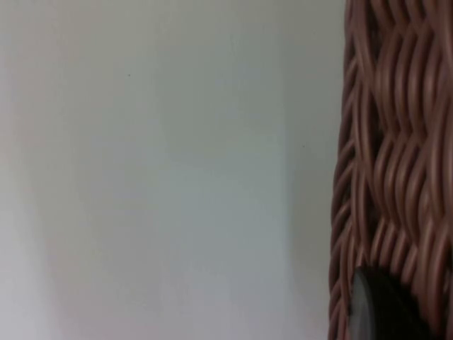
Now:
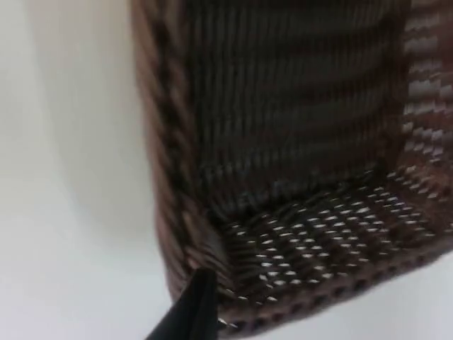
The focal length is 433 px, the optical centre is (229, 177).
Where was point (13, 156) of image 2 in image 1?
[38, 94]
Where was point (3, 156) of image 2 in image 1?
[29, 94]
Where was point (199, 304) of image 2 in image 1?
on the gripper
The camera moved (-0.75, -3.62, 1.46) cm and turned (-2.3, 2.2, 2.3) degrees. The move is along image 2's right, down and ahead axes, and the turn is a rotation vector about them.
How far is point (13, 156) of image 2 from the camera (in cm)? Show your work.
Same point in image 1: (38, 94)
Lens distortion: small
Corrected for the turn = (38, 94) rotated by (2.3, -2.2, -2.3) degrees = (12, 82)
Disparity in y = 82 − 156 = -74 px
Pixels from centre = 82 − 177 = -95 px
Depth = (focal length × move down − pixels from centre × move ahead) / disparity = (433 × (-3.62) − (-95) × 1.46) / (-74) = (-1567.46 − (-138.7)) / (-74) = -1428.76 / (-74) = 19.3 cm
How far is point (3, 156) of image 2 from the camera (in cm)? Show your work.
Same point in image 1: (29, 94)
Lens distortion: small
Corrected for the turn = (29, 94) rotated by (2.3, -2.2, -2.3) degrees = (3, 83)
Disparity in y = 83 − 156 = -73 px
Pixels from centre = 83 − 177 = -94 px
Depth = (focal length × move down − pixels from centre × move ahead) / disparity = (433 × (-3.62) − (-94) × 1.46) / (-73) = (-1567.46 − (-137.24)) / (-73) = -1430.22 / (-73) = 19.6 cm
